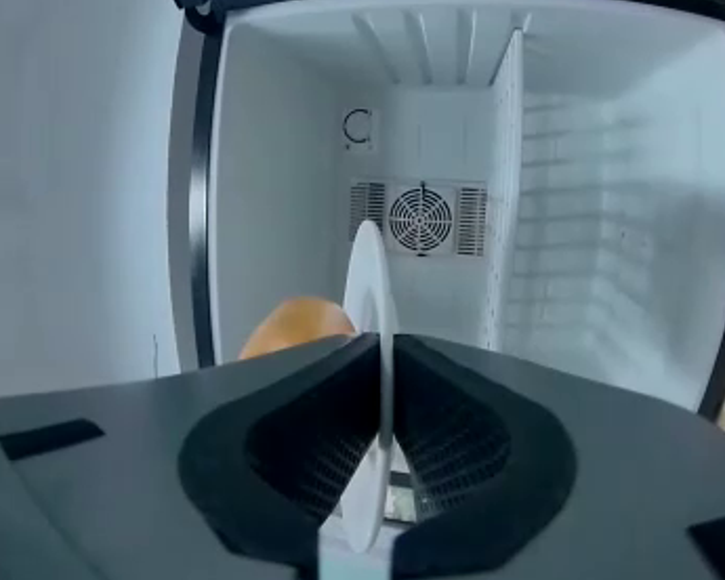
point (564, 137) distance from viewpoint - 0.32 m
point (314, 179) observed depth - 0.37 m
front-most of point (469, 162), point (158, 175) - point (469, 162)
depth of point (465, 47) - 0.21 m
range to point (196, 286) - 0.28 m
